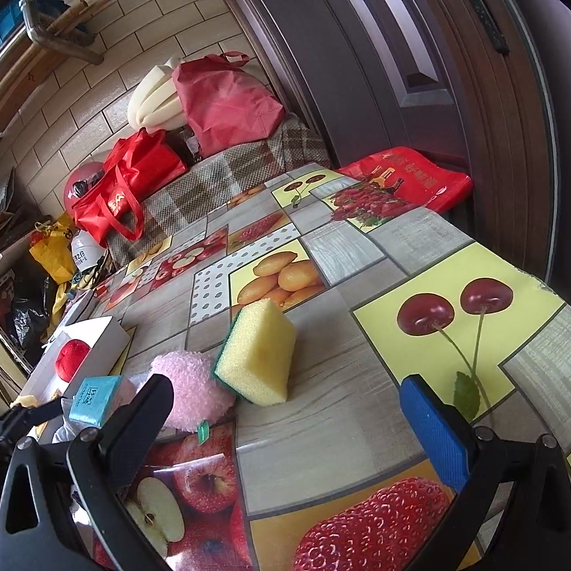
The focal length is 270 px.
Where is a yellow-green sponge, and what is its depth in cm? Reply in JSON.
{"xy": [254, 361], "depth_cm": 14.9}
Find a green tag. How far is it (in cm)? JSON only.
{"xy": [202, 431], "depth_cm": 15.4}
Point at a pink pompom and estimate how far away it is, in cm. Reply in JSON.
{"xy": [202, 399], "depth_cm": 15.4}
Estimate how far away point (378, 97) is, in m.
0.565
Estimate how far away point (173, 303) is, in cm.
34.8
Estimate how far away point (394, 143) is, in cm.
63.5
